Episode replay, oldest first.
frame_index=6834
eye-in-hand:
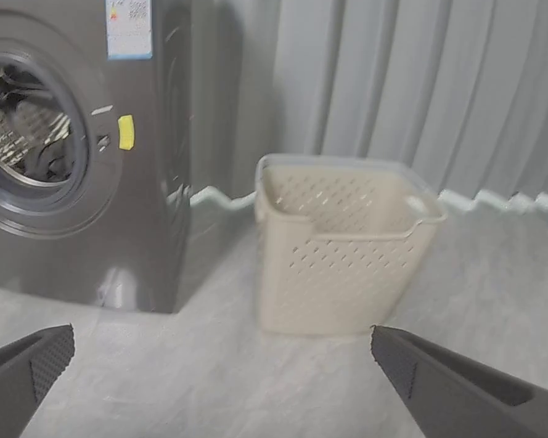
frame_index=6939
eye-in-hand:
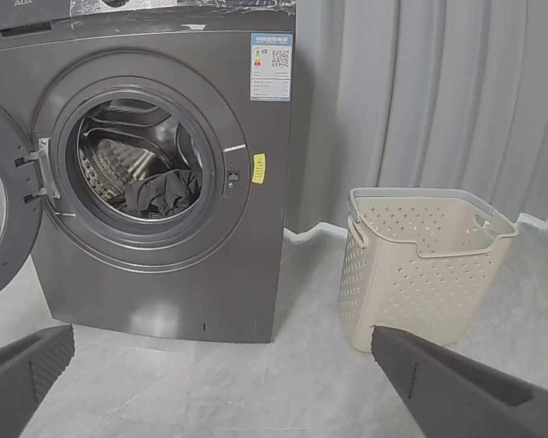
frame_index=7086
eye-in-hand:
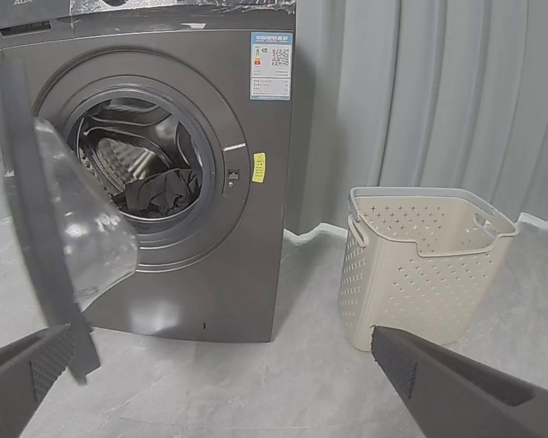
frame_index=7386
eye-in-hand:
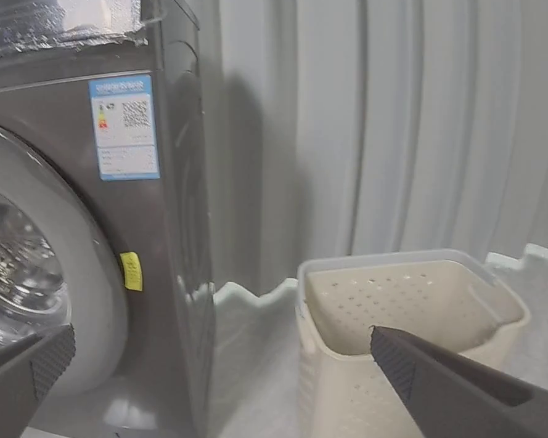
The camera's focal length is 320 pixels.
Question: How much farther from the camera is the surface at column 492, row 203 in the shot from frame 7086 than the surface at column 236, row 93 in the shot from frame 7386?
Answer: 55.2 cm

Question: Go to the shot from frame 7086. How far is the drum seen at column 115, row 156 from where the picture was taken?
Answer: 84.1 cm

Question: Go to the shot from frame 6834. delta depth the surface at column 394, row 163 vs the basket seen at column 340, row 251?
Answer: 18.9 cm

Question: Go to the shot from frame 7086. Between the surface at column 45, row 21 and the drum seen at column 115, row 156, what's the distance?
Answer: 48.4 cm

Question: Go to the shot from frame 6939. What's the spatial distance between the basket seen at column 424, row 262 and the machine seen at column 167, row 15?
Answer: 68.8 cm

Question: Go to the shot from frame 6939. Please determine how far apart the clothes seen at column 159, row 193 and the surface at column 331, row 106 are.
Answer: 68.6 cm

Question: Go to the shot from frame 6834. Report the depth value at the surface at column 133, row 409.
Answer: 56.2 cm

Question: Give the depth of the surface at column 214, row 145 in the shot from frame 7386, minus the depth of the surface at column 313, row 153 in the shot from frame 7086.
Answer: -25.0 cm

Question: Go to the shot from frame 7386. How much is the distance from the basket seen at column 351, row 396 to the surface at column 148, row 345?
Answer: 31.9 cm

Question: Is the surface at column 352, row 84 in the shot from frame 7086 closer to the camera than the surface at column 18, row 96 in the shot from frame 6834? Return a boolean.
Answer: false

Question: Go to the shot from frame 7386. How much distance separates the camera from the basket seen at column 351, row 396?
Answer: 48.1 cm

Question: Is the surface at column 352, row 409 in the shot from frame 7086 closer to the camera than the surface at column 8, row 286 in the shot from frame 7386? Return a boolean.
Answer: false

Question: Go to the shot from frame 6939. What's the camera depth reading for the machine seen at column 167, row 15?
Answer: 41.9 cm

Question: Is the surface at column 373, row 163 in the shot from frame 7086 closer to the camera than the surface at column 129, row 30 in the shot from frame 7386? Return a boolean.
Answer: false

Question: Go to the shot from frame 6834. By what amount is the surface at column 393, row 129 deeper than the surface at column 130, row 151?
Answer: 65.1 cm

